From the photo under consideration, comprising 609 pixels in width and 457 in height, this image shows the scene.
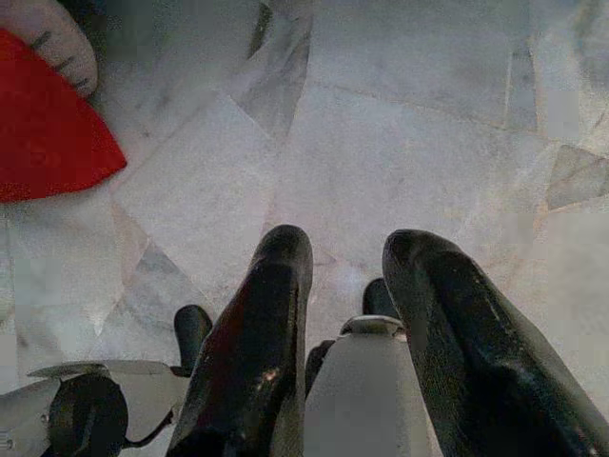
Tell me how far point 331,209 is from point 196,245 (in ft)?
0.82

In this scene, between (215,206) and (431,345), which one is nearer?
(431,345)

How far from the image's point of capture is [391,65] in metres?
0.63

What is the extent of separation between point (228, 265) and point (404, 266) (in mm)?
607

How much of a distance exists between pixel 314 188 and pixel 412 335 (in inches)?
22.51

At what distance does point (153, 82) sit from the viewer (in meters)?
0.73

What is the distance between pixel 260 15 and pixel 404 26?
25.8cm

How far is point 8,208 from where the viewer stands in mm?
798

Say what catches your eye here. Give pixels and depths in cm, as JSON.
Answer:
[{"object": "pillow", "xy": [47, 134], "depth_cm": 63.4}]

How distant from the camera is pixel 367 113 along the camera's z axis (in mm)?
636

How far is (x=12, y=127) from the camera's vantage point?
58.5cm

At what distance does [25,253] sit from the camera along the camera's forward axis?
0.78 meters

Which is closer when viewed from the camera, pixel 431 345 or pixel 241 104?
pixel 431 345

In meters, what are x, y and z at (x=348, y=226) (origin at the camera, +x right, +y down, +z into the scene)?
(0.075, 0.004, 0.633)

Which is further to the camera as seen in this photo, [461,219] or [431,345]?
[461,219]

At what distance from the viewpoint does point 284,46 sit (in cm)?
67.3

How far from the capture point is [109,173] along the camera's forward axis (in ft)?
2.39

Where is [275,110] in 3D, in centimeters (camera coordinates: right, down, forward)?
(-4.9, -19.9, 67.1)
